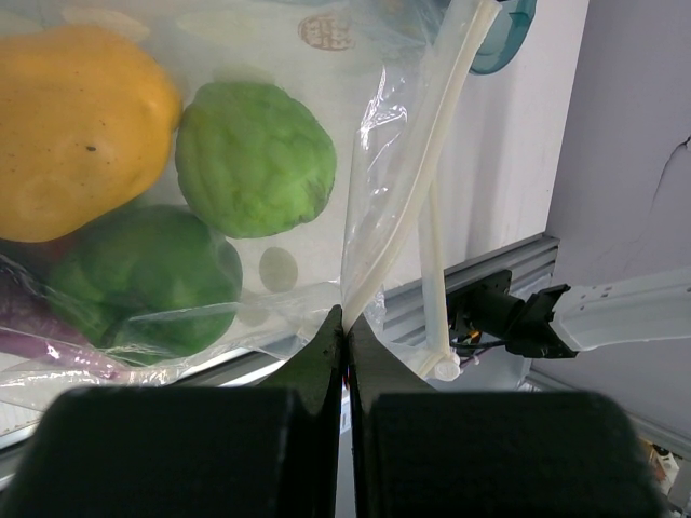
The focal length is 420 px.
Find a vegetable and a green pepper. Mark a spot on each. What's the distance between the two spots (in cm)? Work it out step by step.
Vegetable: at (255, 157), depth ≈ 18.2 cm
Green pepper: at (145, 280), depth ≈ 18.6 cm
Offset in the image plane ≈ 7.3 cm
Depth offset = 18.6 - 18.2 = 0.4 cm
Straight-line distance = sqrt(offset in the image plane^2 + depth offset^2) = sqrt(7.3^2 + 0.4^2) = 7.3 cm
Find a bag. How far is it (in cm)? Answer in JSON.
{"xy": [282, 202], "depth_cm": 19.1}
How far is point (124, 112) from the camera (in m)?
0.16
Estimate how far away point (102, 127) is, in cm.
15.2
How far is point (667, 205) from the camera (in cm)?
66.0
